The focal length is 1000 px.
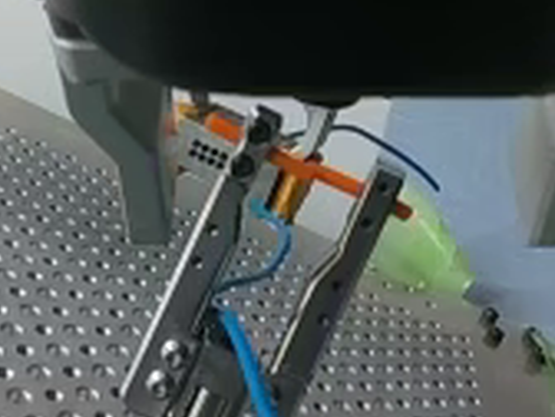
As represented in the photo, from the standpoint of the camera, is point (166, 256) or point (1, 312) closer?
point (1, 312)

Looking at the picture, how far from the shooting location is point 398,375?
0.517 m

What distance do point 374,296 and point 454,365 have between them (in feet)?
0.228

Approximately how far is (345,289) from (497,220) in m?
0.670

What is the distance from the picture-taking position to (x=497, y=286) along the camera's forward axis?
0.750m

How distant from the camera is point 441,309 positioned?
0.634 metres

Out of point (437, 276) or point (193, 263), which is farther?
point (437, 276)

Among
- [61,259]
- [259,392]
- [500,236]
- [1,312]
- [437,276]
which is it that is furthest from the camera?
[500,236]

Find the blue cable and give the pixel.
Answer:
(259, 405)

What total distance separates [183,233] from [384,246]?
0.178m

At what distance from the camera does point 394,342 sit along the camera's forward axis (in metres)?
0.555

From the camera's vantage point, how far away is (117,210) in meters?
0.560

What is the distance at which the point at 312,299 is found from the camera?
0.603 ft

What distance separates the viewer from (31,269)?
17.84 inches

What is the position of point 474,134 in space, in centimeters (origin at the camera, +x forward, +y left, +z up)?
(91.8, -18.0, 6.8)

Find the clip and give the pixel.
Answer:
(259, 289)

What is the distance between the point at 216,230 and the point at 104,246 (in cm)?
33.4

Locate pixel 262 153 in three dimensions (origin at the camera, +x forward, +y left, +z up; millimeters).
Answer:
(177, 3, 10)

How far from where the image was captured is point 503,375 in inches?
22.71
